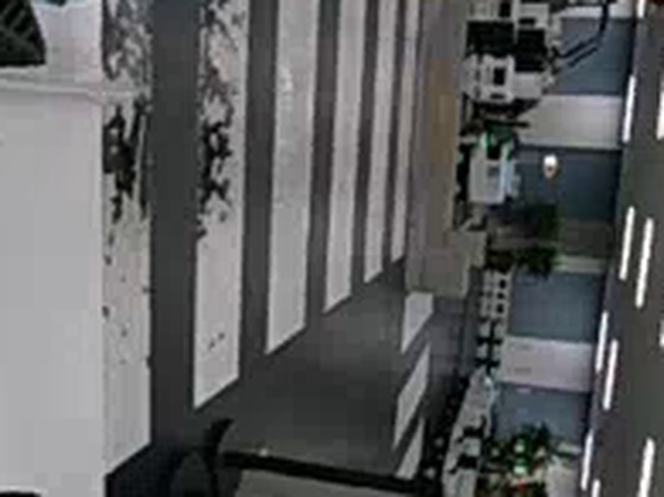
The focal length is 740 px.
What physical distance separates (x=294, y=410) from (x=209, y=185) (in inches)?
65.66

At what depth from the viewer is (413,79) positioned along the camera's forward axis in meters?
6.222

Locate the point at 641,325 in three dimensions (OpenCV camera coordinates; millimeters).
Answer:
(4150, 1035, 9919)

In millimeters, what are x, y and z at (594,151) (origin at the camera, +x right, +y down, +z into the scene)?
(5094, -1883, 14533)

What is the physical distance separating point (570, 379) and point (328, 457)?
37.924 ft

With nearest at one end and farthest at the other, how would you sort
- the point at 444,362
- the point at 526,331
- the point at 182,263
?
the point at 182,263
the point at 444,362
the point at 526,331

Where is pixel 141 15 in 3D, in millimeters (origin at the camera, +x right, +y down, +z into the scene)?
(-544, -664, 2118)

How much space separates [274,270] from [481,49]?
6.435m

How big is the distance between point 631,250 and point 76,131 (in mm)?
12043

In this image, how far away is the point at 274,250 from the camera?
3.359m

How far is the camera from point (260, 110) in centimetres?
303.5

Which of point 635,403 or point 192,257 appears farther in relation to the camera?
point 635,403

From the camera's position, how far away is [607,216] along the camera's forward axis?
14650 mm

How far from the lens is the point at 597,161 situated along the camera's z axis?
1454.0 cm

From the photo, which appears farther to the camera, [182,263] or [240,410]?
[240,410]

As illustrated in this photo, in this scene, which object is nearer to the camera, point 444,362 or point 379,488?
point 379,488

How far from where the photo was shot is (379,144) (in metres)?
5.222

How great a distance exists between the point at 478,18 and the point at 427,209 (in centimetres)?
302.7

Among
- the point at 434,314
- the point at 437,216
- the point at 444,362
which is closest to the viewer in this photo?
the point at 437,216

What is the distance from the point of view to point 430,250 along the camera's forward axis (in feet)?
23.264

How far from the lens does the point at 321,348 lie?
4271mm

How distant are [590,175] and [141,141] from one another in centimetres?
1369.1

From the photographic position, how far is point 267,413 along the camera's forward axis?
3.456m
